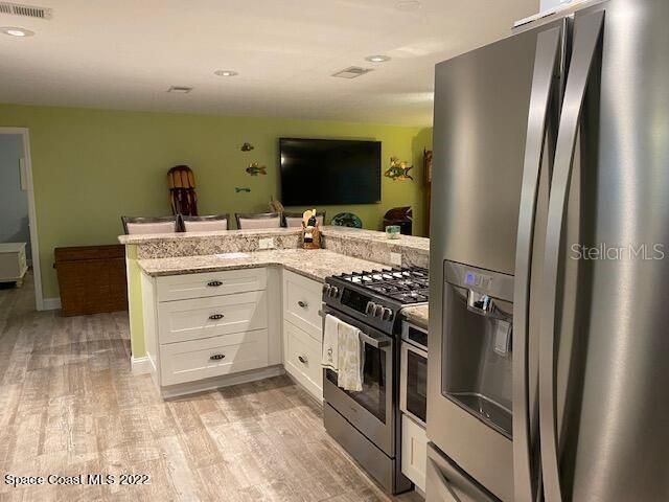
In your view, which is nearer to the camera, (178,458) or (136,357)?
(178,458)

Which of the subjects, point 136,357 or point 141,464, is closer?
point 141,464

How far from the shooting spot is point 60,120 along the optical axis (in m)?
5.65

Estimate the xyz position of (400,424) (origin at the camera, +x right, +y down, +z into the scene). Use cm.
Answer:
(28, 74, 209)

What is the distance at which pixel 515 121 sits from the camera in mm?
1108

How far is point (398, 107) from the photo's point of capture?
6.00 metres

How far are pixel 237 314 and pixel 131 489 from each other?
4.17 feet

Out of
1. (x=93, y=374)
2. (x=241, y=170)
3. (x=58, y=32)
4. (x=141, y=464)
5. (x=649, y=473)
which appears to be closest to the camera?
(x=649, y=473)

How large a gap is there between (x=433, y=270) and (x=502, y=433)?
47 cm

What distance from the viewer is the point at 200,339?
3191mm

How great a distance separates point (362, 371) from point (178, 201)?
4534mm

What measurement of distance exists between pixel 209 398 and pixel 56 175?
3.93m

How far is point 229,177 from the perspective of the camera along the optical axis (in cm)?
665

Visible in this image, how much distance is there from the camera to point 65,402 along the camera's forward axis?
3139 mm

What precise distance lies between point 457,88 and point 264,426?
2.22 meters

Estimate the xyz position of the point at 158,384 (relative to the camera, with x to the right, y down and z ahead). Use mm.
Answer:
(-1144, 866, 3188)

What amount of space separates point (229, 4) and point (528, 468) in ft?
7.95

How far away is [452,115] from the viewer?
51.7 inches

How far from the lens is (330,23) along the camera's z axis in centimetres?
280

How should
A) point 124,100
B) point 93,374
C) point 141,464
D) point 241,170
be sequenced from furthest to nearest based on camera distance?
point 241,170 → point 124,100 → point 93,374 → point 141,464

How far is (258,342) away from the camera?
337 centimetres

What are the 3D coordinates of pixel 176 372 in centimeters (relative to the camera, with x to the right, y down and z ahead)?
(-102, 78, 315)

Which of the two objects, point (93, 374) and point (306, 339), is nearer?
point (306, 339)
